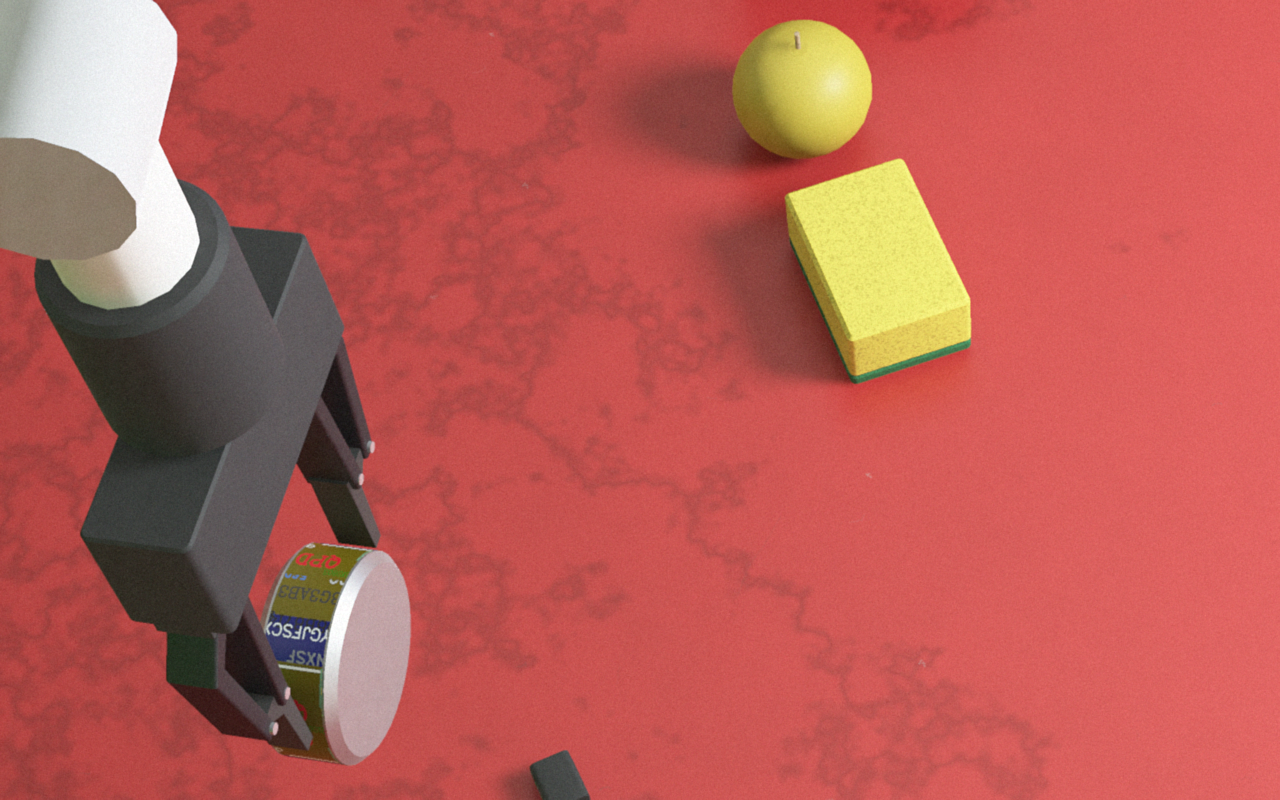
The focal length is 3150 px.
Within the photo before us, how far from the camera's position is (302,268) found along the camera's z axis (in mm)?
1114

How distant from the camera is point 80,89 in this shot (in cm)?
93.9

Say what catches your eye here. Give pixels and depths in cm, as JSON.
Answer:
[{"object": "sponge", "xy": [878, 271], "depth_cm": 145.1}]

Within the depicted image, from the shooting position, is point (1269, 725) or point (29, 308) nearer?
point (1269, 725)

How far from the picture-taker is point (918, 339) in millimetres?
1448

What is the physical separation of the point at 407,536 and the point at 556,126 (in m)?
0.245

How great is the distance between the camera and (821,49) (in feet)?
4.918

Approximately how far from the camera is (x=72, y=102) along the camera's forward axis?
0.936 meters

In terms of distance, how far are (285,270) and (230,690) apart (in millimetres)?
151

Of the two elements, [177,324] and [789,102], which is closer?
[177,324]

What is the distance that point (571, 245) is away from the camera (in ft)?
5.004

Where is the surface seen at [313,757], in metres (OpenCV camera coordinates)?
(-0.127, 0.139, 1.227)

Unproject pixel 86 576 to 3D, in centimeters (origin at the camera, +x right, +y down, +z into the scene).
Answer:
(-25.4, 8.1, 144.7)

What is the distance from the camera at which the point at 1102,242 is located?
149.4cm

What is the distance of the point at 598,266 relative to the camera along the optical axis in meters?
1.517

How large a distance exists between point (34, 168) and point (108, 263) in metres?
0.063

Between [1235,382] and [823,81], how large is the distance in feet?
0.787

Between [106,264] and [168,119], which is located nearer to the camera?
[106,264]
